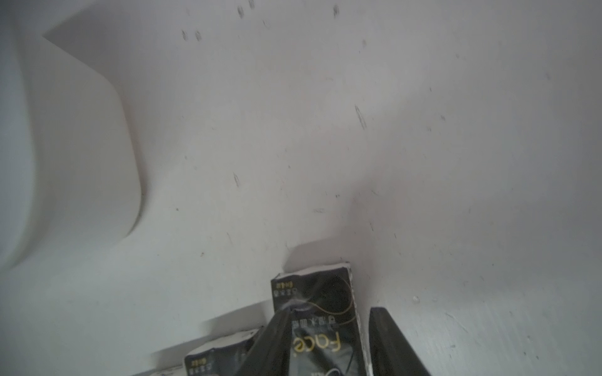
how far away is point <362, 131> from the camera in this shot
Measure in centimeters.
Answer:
Its depth is about 14.1 cm.
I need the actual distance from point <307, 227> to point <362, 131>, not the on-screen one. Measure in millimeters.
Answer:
Somewhere around 70 mm.
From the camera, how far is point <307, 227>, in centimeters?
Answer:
14.2 cm or so.
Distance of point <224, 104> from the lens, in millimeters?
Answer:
The camera is 162 mm from point <224, 104>.
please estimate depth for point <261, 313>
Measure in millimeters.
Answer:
The depth is 143 mm.
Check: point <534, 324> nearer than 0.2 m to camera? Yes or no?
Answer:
Yes.
